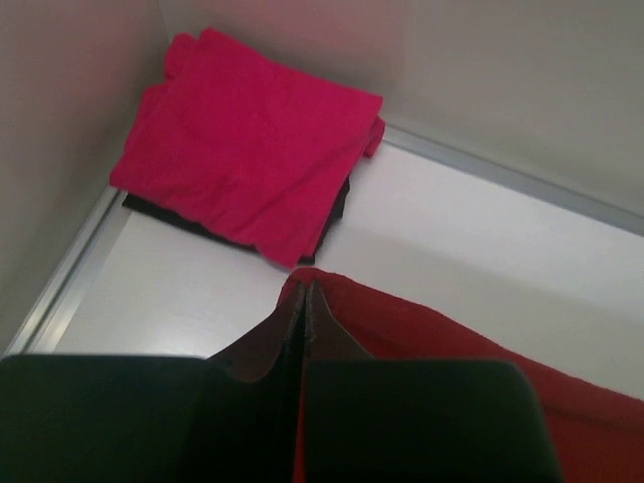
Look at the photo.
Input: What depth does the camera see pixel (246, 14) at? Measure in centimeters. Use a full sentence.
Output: From where the picture was taken, pixel (246, 14) is about 40.4 cm away.
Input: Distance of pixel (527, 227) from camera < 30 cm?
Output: no
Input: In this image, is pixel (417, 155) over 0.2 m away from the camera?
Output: yes
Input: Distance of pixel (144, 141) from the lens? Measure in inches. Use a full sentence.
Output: Measured from the camera, pixel (144, 141) is 14.9 in away.
